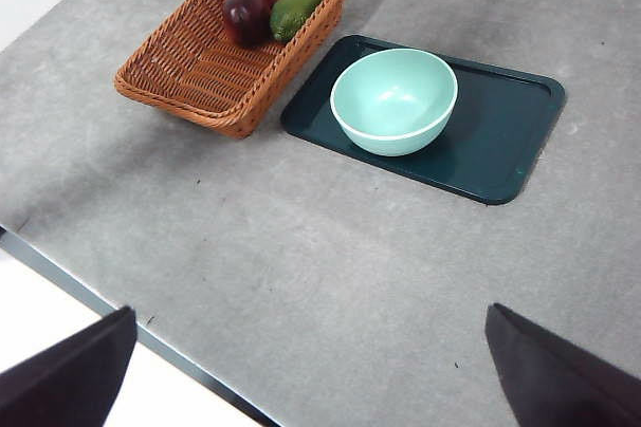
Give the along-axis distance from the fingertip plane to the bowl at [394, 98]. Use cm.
Looks like 41.0 cm.
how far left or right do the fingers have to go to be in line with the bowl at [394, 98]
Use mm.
It comes to 88 mm to the right.
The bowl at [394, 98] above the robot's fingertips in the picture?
Yes.
